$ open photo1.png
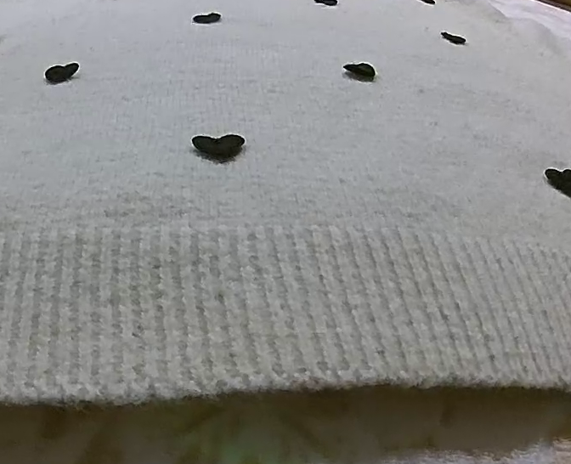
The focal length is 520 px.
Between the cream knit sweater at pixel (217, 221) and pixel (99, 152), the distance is 0.064 m.
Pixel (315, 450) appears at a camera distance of 0.117 m.
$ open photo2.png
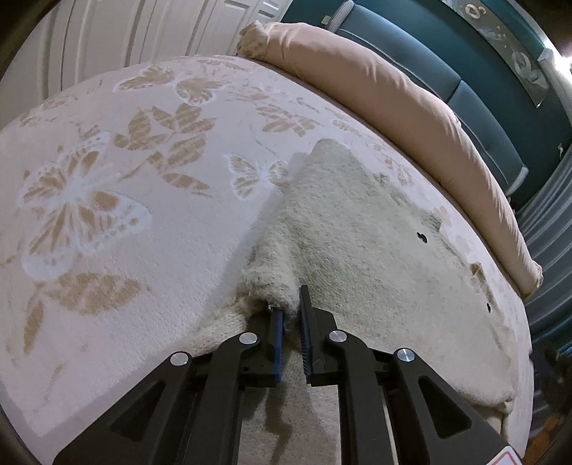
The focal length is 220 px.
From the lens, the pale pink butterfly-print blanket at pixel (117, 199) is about 0.099 m away.
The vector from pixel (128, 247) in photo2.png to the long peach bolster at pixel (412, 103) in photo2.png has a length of 0.627 m.
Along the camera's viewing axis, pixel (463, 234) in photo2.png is 0.393 m out.
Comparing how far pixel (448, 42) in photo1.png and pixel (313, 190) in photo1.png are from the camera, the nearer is pixel (313, 190) in photo1.png.
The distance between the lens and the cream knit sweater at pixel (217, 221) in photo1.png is 0.159 m.
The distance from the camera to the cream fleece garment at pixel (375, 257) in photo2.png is 0.162 m.
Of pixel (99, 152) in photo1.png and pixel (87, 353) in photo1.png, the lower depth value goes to pixel (87, 353) in photo1.png.
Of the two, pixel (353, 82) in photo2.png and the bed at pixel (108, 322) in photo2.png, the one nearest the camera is the bed at pixel (108, 322) in photo2.png.
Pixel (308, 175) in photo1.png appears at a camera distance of 0.189 m.
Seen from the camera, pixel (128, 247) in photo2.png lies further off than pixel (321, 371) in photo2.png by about 0.025 m.
